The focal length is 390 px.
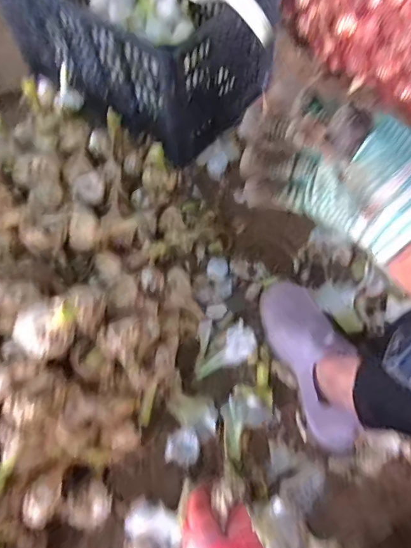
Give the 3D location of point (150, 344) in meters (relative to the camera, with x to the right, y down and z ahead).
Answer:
(-0.066, 0.086, 0.483)

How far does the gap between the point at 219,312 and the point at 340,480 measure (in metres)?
0.28

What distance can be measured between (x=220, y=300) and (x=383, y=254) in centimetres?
39.0

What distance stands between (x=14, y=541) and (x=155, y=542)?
0.512 feet

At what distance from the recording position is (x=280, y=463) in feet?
1.69

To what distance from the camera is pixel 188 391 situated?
0.56 metres

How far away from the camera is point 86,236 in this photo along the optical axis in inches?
19.90

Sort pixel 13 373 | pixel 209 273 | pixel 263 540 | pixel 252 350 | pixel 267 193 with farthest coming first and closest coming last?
pixel 209 273 > pixel 252 350 > pixel 263 540 > pixel 13 373 > pixel 267 193

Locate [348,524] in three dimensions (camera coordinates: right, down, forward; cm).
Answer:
(18.3, 31.9, 48.9)

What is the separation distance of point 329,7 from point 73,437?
2.736ft

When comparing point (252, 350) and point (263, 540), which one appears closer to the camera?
point (263, 540)

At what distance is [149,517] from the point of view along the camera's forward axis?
0.49m

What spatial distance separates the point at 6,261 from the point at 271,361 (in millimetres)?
370

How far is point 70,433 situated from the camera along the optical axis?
42.1cm

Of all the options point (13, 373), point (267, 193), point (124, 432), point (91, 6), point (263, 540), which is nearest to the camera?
point (267, 193)

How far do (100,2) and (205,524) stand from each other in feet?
3.00

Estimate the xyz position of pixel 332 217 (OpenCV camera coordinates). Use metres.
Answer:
(0.085, -0.037, 0.250)

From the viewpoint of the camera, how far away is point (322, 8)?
0.72 metres

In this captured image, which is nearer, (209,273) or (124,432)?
(124,432)

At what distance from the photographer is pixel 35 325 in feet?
1.30

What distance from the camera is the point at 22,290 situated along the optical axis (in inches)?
17.18

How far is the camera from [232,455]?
51.3 cm

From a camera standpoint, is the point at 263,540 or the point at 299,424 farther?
the point at 299,424
